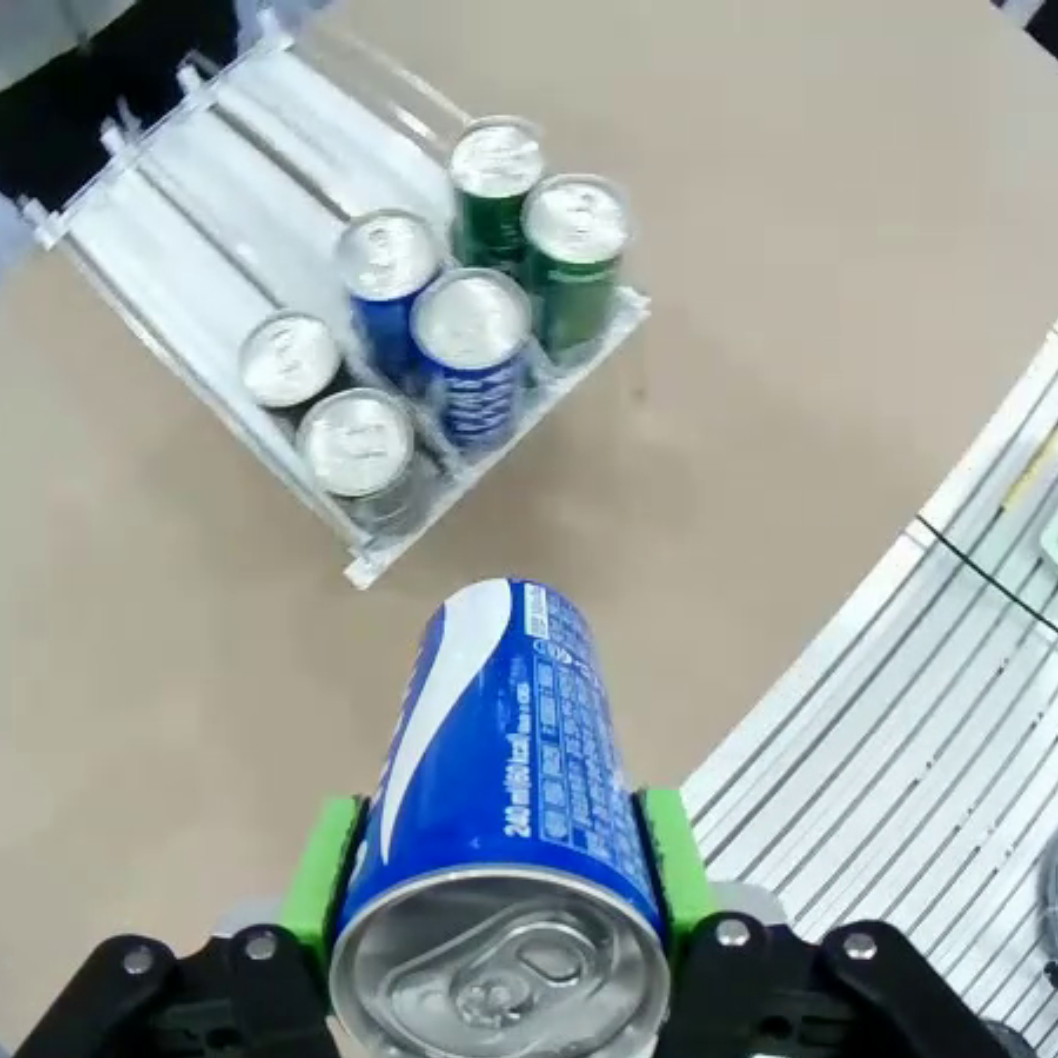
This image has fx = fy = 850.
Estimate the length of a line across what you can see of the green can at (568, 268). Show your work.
Actual size: about 4.7 cm
Edge pixels: (525, 267), (619, 270)
Apparent size = sqrt((619 - 525)^2 + (270 - 267)^2) = 94 px
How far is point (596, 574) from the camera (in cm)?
50.5
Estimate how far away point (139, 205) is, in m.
0.536
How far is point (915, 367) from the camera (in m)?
0.524
